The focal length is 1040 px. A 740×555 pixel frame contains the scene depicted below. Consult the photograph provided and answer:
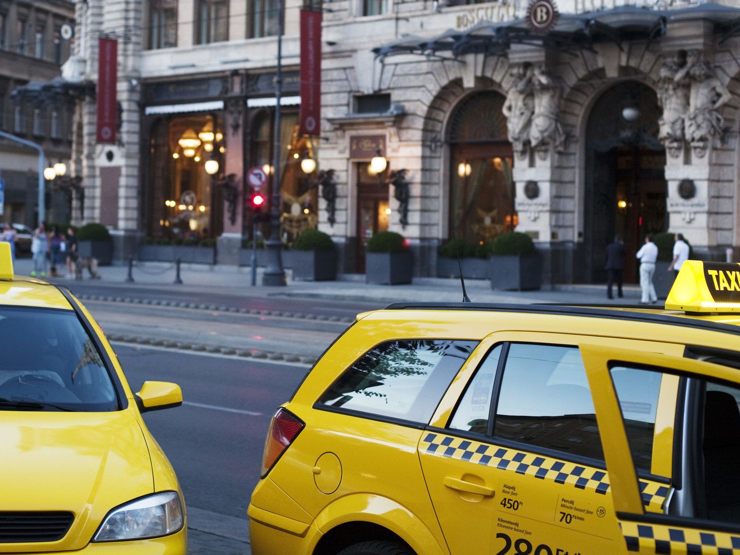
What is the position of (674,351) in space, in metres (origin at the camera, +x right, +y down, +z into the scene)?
(0.98, 0.24, 3.37)

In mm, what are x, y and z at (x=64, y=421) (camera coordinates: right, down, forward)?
(-1378, 650, 4644)

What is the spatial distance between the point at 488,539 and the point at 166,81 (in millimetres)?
36733

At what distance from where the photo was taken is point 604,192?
97.6 feet

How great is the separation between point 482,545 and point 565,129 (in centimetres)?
2637

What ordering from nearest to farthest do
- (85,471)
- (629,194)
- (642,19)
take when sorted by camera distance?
1. (85,471)
2. (642,19)
3. (629,194)

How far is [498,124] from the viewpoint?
30973 mm

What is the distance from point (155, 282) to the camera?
3247 centimetres

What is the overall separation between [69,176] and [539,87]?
2275 cm

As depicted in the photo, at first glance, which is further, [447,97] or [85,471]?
[447,97]

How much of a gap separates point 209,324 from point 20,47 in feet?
163

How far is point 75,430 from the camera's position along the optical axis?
14.9 feet

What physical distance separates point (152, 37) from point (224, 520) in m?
35.1

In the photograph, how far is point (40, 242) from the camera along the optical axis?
3412 cm

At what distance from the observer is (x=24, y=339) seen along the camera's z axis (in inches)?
211

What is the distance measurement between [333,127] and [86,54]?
44.9ft

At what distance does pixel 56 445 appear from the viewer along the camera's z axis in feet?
14.3

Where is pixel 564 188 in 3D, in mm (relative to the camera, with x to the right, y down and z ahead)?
(5442, -2494, 29208)

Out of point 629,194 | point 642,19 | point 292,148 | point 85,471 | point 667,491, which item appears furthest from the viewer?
point 292,148

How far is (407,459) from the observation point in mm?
3957

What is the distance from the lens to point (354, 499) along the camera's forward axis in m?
4.07

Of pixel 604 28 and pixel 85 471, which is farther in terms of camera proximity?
pixel 604 28

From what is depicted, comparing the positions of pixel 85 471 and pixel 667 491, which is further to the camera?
pixel 85 471
